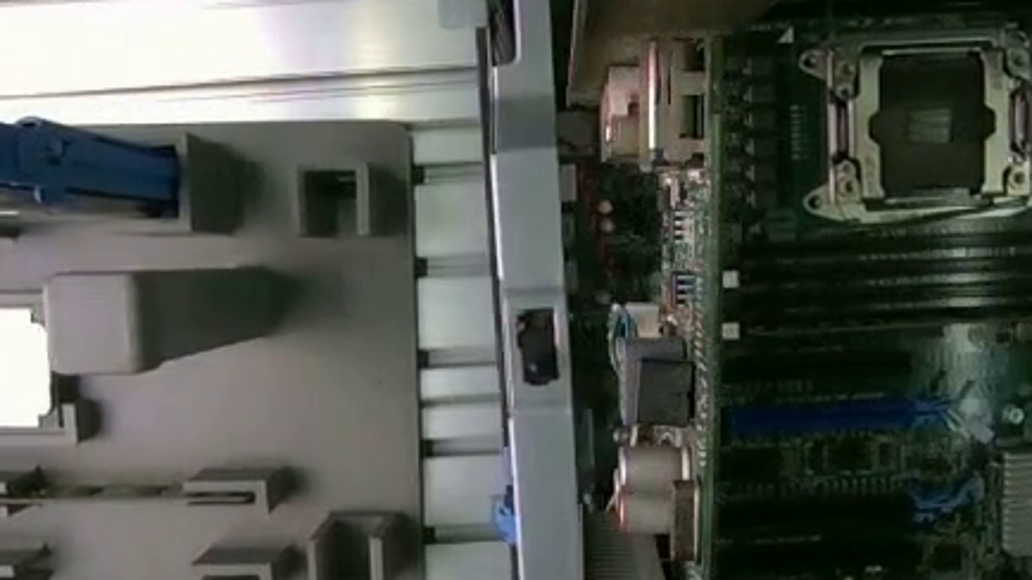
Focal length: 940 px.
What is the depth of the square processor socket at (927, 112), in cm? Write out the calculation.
Real size ≈ 7.3 cm
Opposite edges: (923, 34), (933, 216)
Apparent size = √((933 − 923)² + (216 − 34)²) = 182 px
Depth = focal length × real size ÷ apparent size = 940 × 7.3 ÷ 182 = 37.7 cm
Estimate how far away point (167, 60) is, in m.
0.398
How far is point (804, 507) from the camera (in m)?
0.401
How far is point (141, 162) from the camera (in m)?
0.333
